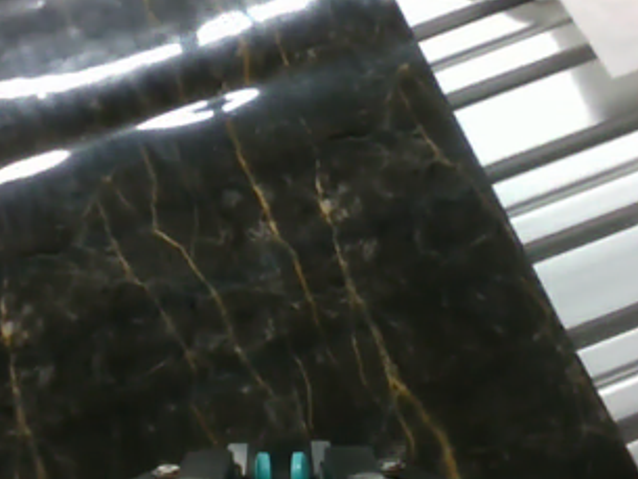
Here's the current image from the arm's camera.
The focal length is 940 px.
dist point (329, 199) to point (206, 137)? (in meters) 0.065 m
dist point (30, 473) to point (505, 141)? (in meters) 0.246 m
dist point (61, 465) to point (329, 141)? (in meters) 0.179 m
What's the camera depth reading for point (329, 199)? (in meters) 0.416 m
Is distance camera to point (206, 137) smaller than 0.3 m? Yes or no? No
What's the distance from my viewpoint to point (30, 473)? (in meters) 0.382 m
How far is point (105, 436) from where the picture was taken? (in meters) 0.386 m
